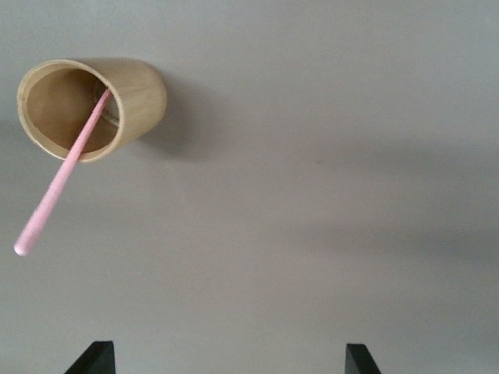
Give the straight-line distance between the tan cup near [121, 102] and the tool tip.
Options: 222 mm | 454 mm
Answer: 222 mm
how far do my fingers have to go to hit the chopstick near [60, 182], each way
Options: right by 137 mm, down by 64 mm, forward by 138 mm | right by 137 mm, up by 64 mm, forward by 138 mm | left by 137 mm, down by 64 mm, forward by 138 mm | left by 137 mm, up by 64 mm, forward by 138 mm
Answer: left by 137 mm, up by 64 mm, forward by 138 mm
